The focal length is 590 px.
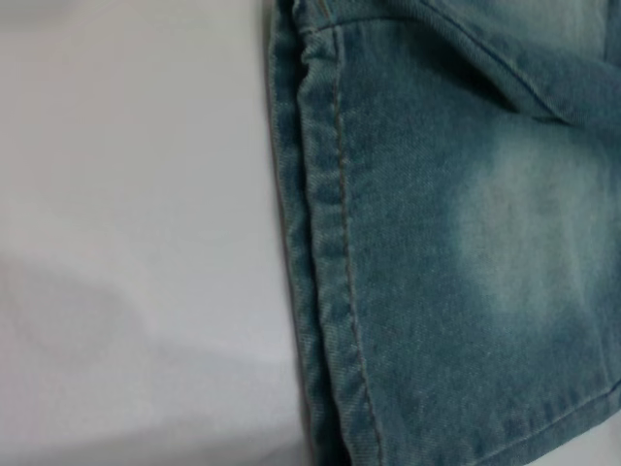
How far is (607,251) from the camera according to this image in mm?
335

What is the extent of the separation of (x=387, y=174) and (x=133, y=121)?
9.1 cm

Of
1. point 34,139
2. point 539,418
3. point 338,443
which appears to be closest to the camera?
point 34,139

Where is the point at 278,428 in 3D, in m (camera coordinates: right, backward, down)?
(-0.007, -0.172, 0.056)

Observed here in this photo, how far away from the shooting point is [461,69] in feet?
0.78

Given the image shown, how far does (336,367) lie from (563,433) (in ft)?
0.53

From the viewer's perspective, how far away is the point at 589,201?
321mm

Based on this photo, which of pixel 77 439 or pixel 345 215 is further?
pixel 345 215

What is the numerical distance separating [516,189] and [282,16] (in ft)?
0.47

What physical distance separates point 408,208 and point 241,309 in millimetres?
79

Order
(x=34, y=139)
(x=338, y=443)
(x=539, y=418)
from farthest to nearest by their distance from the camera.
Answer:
(x=539, y=418)
(x=338, y=443)
(x=34, y=139)

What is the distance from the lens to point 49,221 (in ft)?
0.43

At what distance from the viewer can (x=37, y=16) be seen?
5.21 inches

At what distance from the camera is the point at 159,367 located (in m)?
0.15

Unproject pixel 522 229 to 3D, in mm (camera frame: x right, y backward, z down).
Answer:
(99, -271, -3)

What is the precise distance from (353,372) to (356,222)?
4.8 cm

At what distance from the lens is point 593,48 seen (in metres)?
0.34

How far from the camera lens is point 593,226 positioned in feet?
1.06

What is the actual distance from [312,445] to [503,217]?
13.6 centimetres

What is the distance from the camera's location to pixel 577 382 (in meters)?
0.30

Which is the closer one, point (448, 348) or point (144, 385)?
point (144, 385)

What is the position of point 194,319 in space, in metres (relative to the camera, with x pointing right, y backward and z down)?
(-0.029, -0.155, 0.022)

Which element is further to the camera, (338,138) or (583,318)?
(583,318)
